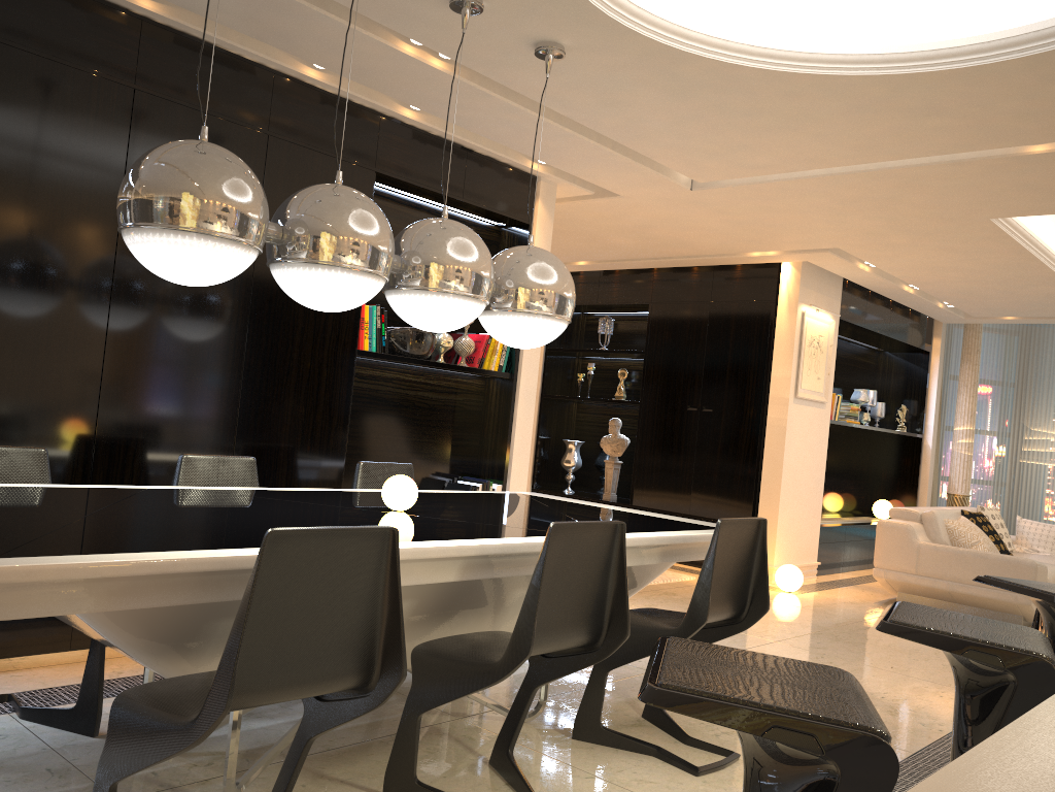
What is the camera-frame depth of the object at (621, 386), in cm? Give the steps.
Opposite edges: (623, 368), (619, 400)
Real span across the view ≈ 31.5 cm
Span in the image = √((623 - 619)² + (400 - 368)²) = 32 px
Focal length ≈ 910 px
Distance from the camera = focal length · real span / span in the image = 910 · 31.5 / 32 = 895.8 cm
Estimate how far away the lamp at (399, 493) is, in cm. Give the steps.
Opposite edges: (380, 492), (418, 492)
Real span across the view ≈ 13.1 cm
Span in the image = 418 - 380 = 38 px
Distance from the camera = focal length · real span / span in the image = 910 · 13.1 / 38 = 313.7 cm
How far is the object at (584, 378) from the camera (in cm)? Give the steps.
Opposite edges: (592, 362), (586, 397)
Real span across the view ≈ 35.8 cm
Span in the image = √((592 - 586)² + (397 - 362)²) = 36 px
Distance from the camera = focal length · real span / span in the image = 910 · 35.8 / 36 = 904.9 cm
